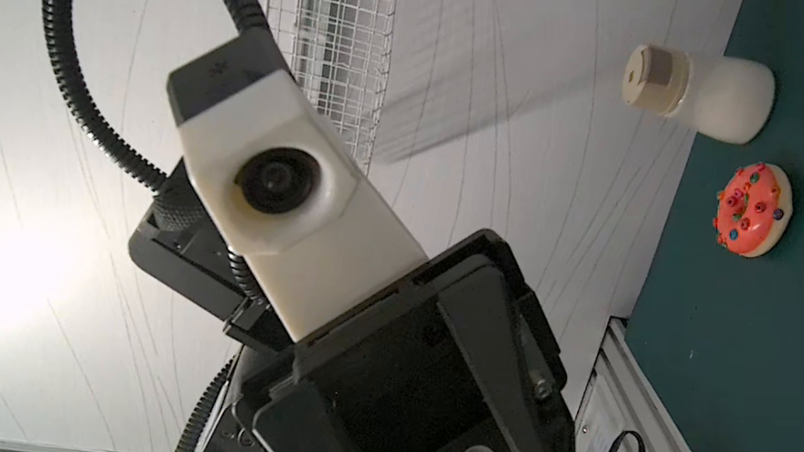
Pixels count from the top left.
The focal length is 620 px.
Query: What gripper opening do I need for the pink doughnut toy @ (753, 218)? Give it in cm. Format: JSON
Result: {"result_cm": 5.8}
